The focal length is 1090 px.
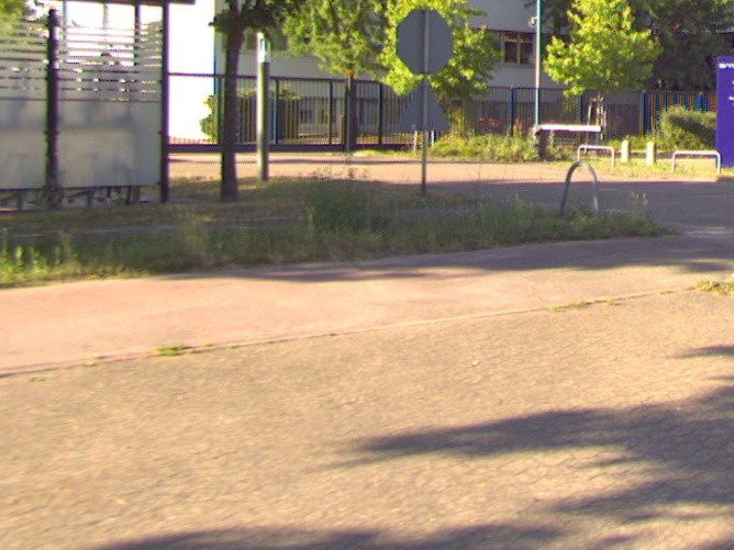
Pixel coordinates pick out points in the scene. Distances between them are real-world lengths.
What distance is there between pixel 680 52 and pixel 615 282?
45.5 m

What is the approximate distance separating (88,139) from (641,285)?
1016 cm

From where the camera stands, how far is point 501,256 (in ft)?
32.2

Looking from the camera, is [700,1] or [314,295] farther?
[700,1]

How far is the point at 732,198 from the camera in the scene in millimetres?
15538

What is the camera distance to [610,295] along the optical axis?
812cm

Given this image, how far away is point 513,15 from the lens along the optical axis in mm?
56747

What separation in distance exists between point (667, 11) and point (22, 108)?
39784mm

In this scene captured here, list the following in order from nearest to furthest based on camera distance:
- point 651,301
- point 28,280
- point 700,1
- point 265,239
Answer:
point 651,301, point 28,280, point 265,239, point 700,1

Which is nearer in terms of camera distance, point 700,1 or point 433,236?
point 433,236

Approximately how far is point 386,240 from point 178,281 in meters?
2.49

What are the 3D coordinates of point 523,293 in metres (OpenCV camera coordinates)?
(1.17, 0.15, 8.20)

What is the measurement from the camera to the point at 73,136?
16.4 m

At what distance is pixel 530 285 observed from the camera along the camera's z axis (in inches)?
337

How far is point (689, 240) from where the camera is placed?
10755 millimetres

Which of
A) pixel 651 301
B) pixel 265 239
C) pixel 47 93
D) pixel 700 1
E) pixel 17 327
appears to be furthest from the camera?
pixel 700 1

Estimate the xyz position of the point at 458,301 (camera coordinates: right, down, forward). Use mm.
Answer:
(673, 188, 8031)

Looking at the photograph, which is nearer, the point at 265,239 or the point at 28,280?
the point at 28,280

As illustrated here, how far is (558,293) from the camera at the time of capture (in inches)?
326

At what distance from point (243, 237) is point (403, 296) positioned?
268cm

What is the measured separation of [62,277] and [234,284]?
124cm

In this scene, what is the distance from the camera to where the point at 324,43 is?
46.6 meters

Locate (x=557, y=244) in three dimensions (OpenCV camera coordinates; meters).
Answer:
(1.82, -0.26, 10.39)
